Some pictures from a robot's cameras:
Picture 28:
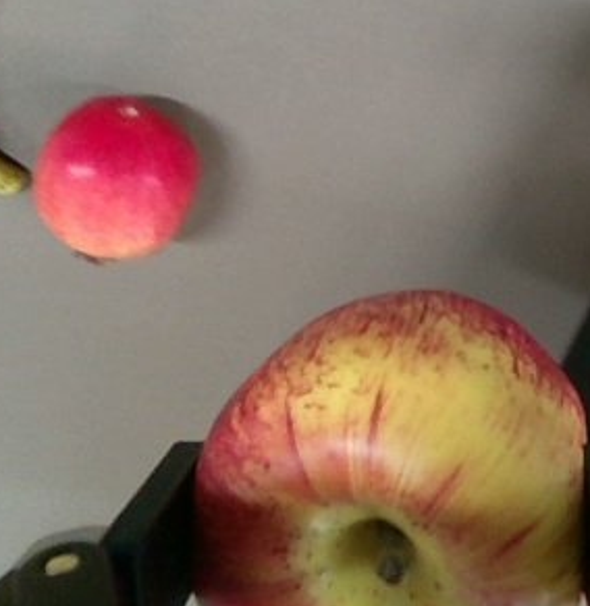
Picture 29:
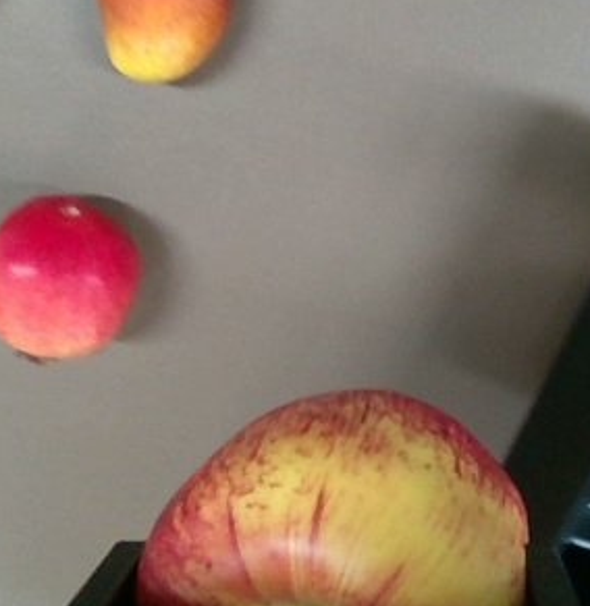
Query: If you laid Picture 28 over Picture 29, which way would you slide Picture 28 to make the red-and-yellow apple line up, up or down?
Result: down
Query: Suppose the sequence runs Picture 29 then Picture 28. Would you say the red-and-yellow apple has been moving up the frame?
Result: yes
